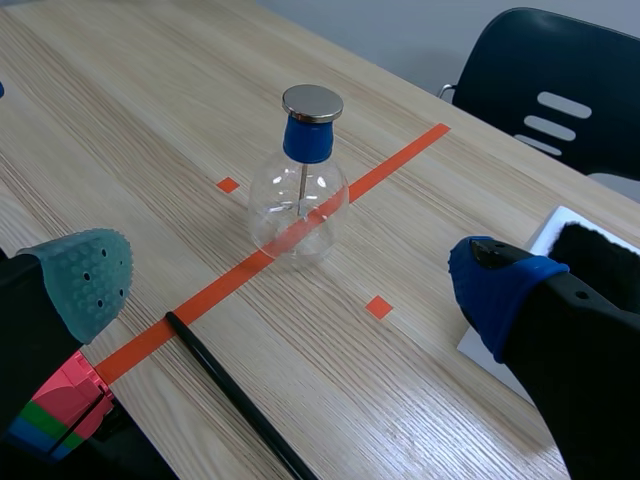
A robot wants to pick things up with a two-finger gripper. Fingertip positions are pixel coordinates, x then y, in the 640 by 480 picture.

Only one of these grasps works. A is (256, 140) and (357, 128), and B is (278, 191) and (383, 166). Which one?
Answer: A

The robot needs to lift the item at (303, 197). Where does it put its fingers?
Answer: [[258, 119], [349, 161]]

